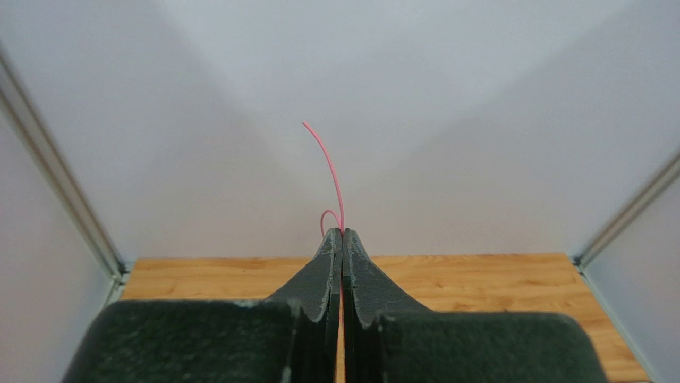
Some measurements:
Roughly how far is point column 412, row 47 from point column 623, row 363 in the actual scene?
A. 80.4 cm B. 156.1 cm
A
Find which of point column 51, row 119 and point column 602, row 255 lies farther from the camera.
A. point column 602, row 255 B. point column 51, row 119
A
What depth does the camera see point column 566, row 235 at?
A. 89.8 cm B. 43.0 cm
A
